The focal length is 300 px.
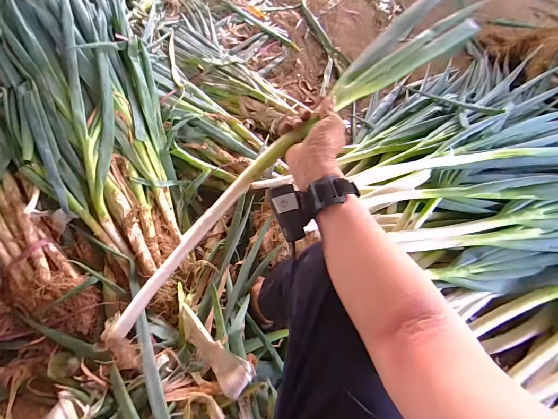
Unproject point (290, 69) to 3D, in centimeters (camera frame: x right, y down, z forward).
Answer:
(4.3, -57.4, 121.5)

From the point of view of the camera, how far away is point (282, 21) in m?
1.346

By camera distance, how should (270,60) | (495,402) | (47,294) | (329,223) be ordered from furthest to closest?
(270,60)
(47,294)
(329,223)
(495,402)

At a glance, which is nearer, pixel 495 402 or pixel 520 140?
pixel 495 402

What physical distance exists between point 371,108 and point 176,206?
775mm

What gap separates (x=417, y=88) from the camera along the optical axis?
44.60 inches

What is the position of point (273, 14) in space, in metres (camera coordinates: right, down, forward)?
(-0.029, -0.911, 1.365)

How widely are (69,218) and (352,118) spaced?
939 millimetres

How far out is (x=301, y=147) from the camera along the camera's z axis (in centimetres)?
39.6

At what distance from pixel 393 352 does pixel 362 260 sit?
0.088 metres

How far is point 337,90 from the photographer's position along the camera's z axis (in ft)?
1.442

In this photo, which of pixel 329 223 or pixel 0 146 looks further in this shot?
pixel 0 146

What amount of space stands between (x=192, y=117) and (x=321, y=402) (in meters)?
0.799

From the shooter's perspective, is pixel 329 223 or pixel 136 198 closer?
pixel 329 223

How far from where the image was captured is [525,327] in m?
0.797

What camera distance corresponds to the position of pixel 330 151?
384mm

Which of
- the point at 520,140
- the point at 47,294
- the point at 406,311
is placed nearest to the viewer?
the point at 406,311

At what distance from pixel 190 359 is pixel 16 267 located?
1.434 ft

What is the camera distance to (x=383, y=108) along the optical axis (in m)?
1.100

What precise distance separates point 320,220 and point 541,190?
72.5 cm

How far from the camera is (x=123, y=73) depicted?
77.9 cm

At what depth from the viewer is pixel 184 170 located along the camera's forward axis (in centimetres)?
87.0

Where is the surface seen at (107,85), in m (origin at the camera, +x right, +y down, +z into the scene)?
(-0.432, -0.312, 0.712)
